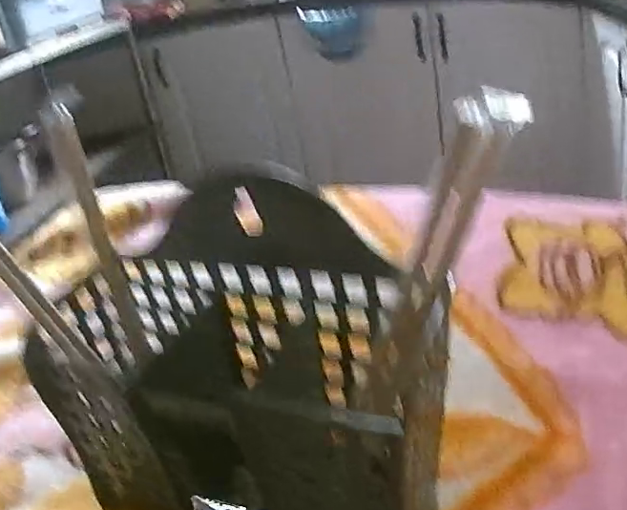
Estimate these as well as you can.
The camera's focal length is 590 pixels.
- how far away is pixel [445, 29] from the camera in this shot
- 146.6 cm
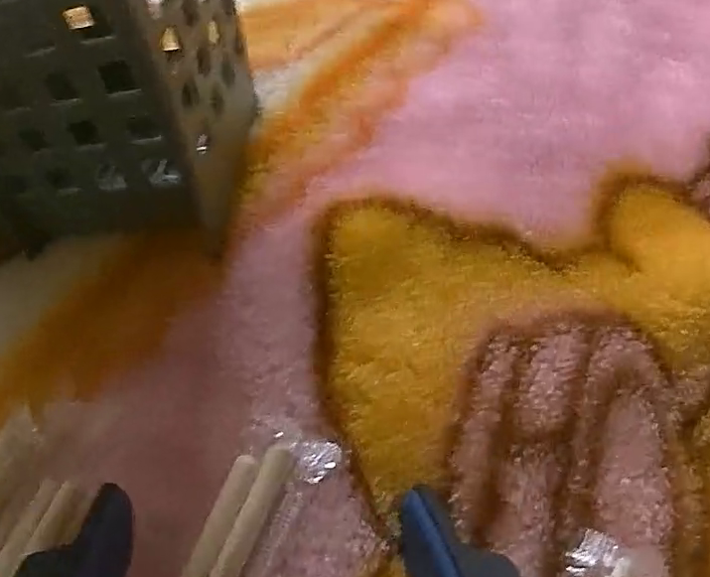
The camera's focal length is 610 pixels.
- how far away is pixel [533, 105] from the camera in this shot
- 17.6 cm
